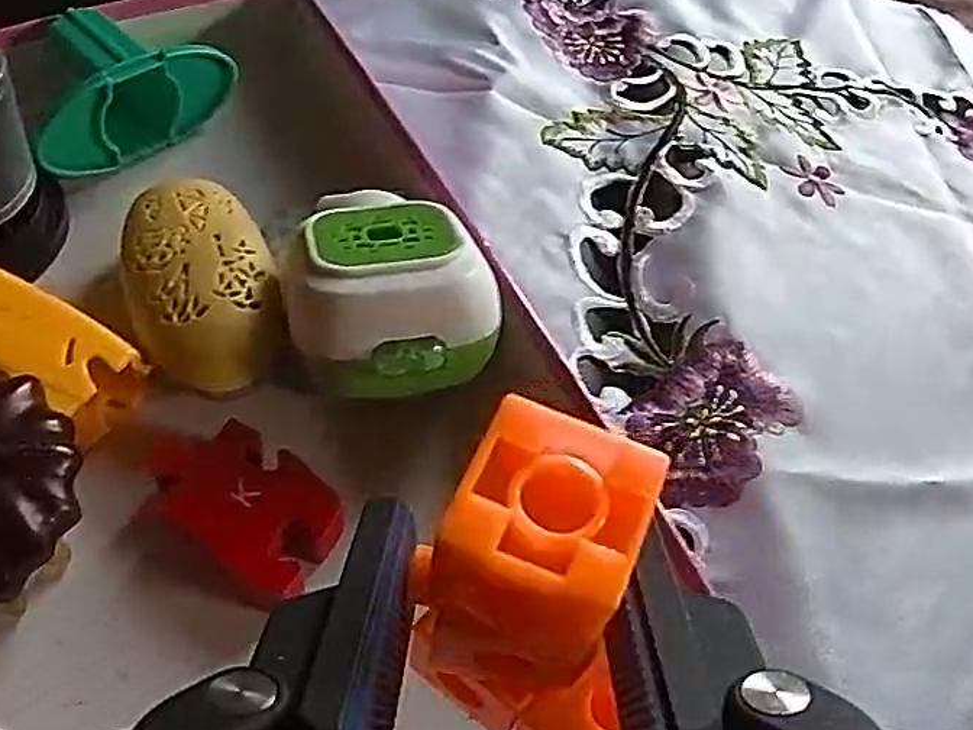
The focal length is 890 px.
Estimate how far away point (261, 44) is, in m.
0.331
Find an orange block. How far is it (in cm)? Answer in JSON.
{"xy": [548, 551], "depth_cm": 9.3}
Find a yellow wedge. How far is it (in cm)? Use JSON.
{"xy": [26, 348], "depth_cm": 20.1}
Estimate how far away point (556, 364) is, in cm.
22.4
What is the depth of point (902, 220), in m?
0.355
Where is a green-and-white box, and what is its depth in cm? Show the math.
Position in the image: (388, 297)
Opposite edges: (285, 308), (496, 278)
Span in pixels = √((496 − 285)² + (308 − 278)²) = 213 px
True span ≈ 5.1 cm
Depth = focal length × true span ÷ span in pixels = 890 × 5.1 ÷ 213 = 21.3 cm
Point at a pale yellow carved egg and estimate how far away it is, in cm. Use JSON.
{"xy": [200, 283], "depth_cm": 22.0}
